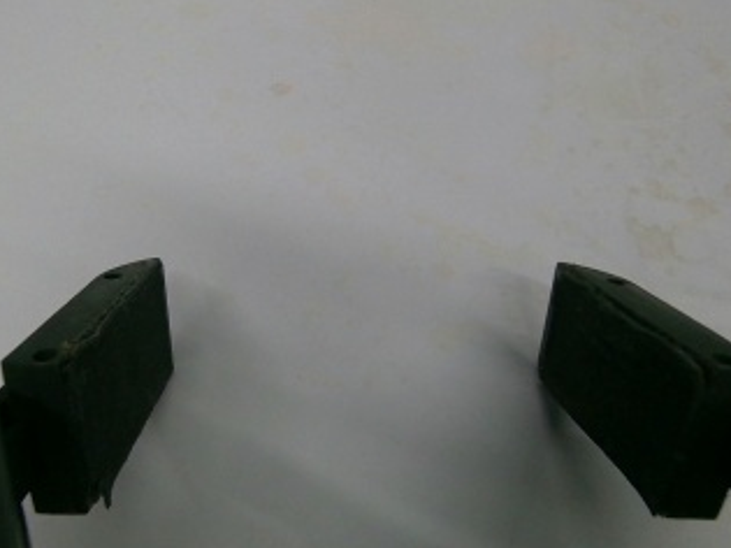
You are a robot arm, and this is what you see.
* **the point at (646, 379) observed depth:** 7.3 cm.
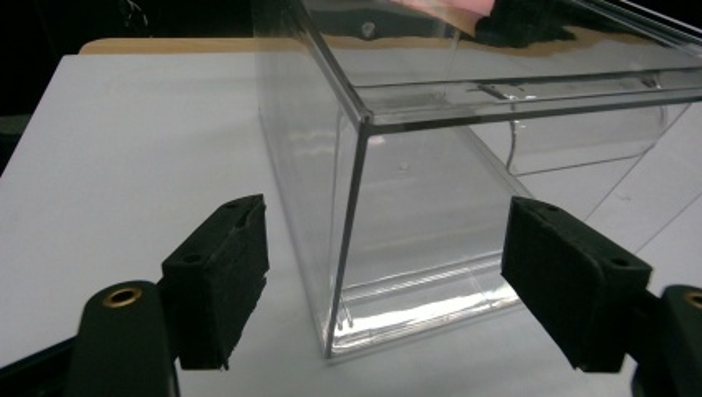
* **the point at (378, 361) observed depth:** 14.9 cm.
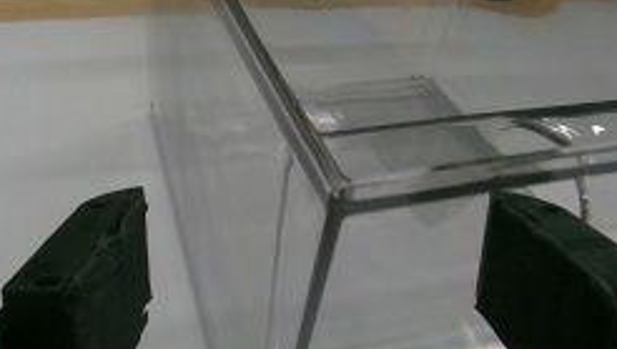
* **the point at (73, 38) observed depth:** 30.9 cm.
